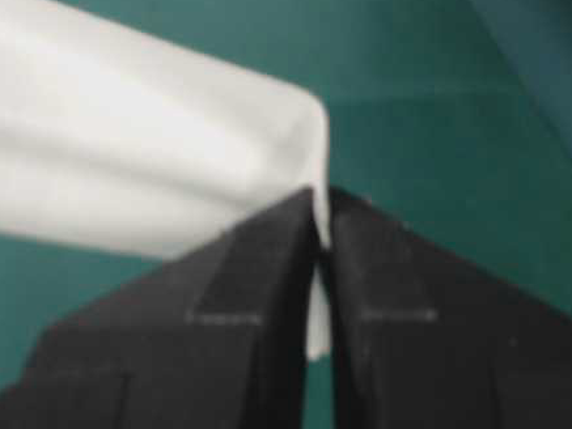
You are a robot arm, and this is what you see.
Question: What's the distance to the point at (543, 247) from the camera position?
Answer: Close to 16.3 inches.

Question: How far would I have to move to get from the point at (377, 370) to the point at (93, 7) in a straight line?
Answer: Best guess: 18.0 inches.

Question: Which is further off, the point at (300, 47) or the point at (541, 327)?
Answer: The point at (300, 47) is further.

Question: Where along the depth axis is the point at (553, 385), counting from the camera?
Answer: Somewhere near 2.8 inches.

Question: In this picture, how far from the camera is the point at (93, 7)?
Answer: The point at (93, 7) sits about 19.6 inches away.

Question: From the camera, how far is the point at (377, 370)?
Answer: 3.0 inches or so.

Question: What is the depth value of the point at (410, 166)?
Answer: I'd say 17.4 inches.

